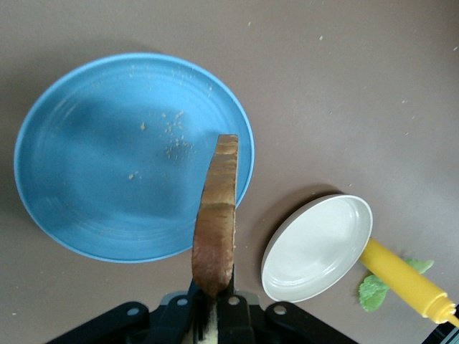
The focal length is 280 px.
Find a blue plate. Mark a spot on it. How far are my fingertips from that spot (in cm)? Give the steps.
Where the fingertips would meet: pixel (214, 280), depth: about 16.4 cm
Blue plate: pixel (115, 145), depth: about 24.4 cm
Ahead = object depth - fingertip depth = 24.4 - 16.4 = 8.0 cm
Right of the fingertips: about -9.2 cm
Down from the fingertips: about -8.9 cm
Total distance = sqrt(ahead^2 + right^2 + down^2) = sqrt(8.0^2 + (-9.2)^2 + (-8.9)^2) = 15.1 cm
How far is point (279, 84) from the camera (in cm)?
28.9
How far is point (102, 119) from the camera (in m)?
0.230
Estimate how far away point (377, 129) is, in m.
0.383
